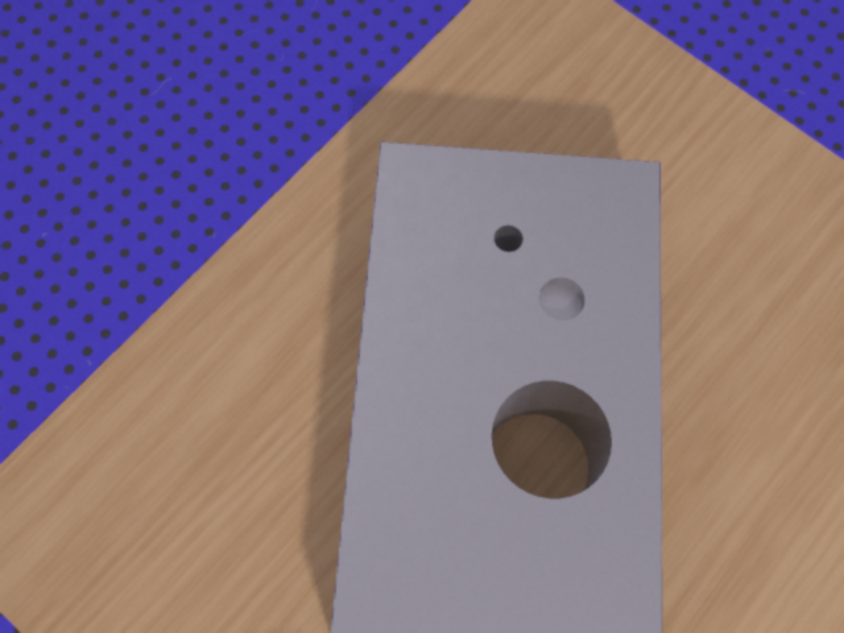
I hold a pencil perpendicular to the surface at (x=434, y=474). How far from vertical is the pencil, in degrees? 0 degrees
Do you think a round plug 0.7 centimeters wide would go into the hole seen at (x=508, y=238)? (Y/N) Y
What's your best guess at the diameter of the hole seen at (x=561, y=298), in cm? 1.9 centimeters
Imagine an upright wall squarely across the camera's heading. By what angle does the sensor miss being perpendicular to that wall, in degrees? 20 degrees
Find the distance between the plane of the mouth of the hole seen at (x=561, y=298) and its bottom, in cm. 0.8 centimeters
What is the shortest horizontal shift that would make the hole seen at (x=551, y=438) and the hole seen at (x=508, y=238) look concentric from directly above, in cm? 8.6 centimeters
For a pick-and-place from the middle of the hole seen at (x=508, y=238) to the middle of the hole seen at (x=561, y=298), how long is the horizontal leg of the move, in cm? 3.4 centimeters
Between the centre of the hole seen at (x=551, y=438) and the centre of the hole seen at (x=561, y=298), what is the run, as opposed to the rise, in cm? 5.8 centimeters
